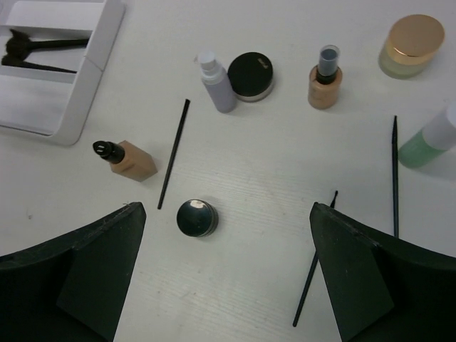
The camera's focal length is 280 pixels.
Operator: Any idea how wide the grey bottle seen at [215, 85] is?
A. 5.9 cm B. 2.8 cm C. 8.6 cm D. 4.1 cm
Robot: B
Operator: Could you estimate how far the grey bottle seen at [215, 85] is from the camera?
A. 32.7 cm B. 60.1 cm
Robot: A
